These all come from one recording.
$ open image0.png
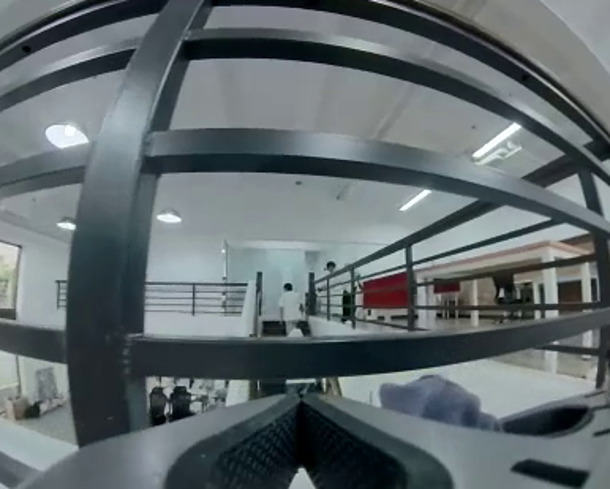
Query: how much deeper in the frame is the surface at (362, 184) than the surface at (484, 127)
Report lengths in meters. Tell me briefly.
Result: Roughly 2.54 m.
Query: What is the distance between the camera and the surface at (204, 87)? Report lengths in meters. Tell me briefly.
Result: It's about 3.34 m away.
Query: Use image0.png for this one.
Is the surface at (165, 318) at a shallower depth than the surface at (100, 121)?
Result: No.
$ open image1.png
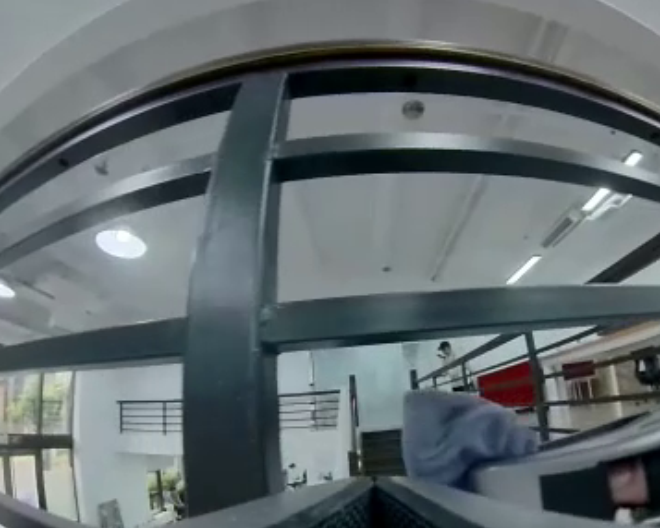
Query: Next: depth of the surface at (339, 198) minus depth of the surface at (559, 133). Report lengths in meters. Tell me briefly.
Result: 1.67 m behind.
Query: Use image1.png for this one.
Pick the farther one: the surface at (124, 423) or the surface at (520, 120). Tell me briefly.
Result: The surface at (124, 423), by depth.
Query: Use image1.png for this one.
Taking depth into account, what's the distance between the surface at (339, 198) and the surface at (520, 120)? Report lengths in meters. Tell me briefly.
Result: It's about 2.75 m.
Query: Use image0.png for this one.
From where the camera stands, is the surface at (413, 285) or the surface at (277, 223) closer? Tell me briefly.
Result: That's the surface at (413, 285).
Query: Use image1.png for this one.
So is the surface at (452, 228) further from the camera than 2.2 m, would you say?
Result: Yes.
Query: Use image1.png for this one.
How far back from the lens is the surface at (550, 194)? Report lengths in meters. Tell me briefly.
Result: It's about 3.81 m away.
